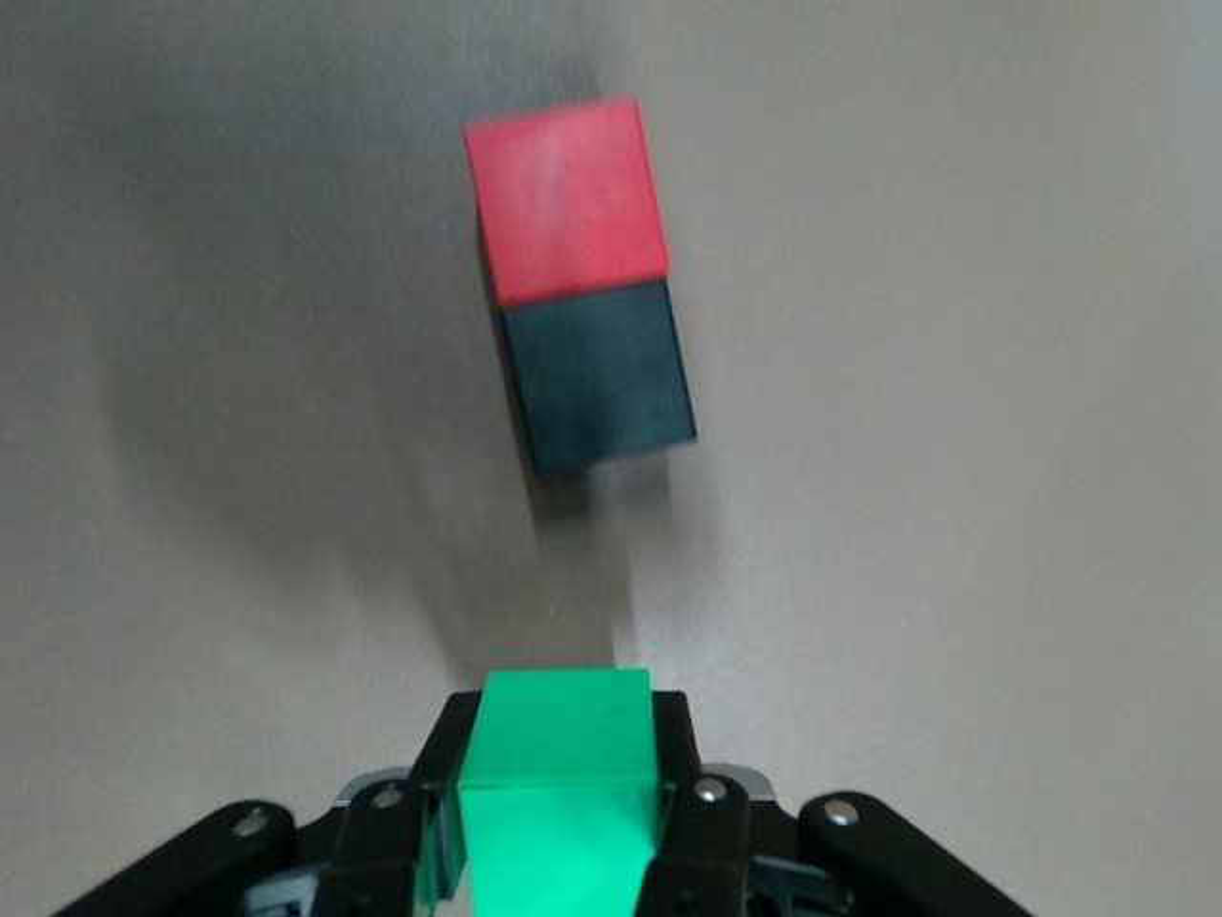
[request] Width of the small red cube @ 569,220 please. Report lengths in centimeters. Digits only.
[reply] 3.3
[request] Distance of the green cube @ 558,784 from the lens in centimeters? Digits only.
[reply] 12.0
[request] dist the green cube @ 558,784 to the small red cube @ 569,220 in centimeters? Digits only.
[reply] 10.0
